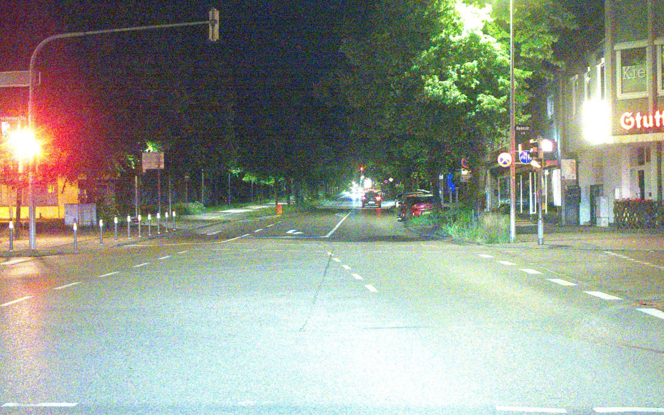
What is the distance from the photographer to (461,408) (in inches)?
339

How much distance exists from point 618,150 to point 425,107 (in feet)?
38.0

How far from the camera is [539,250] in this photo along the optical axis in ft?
108

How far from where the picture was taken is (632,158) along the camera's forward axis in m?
46.4

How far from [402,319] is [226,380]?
4.98 meters

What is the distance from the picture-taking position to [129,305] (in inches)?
631

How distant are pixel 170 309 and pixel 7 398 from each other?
6.73 meters

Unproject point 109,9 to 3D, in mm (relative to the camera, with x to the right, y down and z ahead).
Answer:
(-10736, -9472, 58243)

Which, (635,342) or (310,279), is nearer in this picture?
(635,342)

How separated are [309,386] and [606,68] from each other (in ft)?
122

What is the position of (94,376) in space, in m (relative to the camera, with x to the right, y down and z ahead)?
(-1.97, 1.39, 10.02)

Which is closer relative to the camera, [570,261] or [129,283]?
[129,283]

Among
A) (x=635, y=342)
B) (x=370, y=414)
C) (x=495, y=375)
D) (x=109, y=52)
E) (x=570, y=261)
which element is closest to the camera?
(x=370, y=414)

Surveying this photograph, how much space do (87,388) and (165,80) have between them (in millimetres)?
50395

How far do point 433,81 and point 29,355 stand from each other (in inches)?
1157

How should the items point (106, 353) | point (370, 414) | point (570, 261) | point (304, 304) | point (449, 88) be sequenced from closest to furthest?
point (370, 414) < point (106, 353) < point (304, 304) < point (570, 261) < point (449, 88)

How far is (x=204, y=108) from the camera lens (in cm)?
6802

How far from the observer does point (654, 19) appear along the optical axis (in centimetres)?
3964

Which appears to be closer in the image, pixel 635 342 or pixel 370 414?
pixel 370 414

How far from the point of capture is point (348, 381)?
966 centimetres

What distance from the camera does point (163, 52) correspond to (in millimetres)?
60395

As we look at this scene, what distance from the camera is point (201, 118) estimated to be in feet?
221

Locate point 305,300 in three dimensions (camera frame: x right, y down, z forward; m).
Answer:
(-0.38, 1.30, 17.11)
